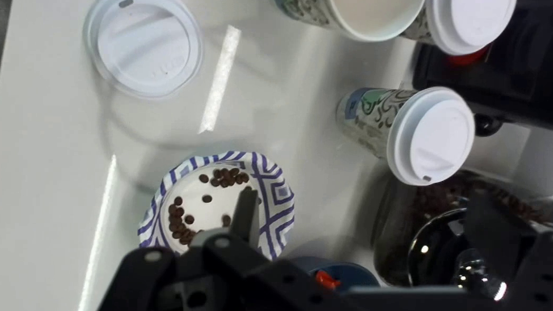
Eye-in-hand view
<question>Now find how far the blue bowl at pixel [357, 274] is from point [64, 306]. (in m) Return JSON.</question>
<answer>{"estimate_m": 0.304}</answer>
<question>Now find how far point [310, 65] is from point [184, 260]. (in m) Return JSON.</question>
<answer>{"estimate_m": 0.317}</answer>
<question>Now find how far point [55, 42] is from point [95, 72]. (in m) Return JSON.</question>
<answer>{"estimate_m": 0.034}</answer>
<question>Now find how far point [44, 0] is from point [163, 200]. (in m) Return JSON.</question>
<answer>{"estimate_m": 0.187}</answer>
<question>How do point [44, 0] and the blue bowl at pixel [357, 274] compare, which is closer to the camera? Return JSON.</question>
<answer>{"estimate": "point [44, 0]"}</answer>
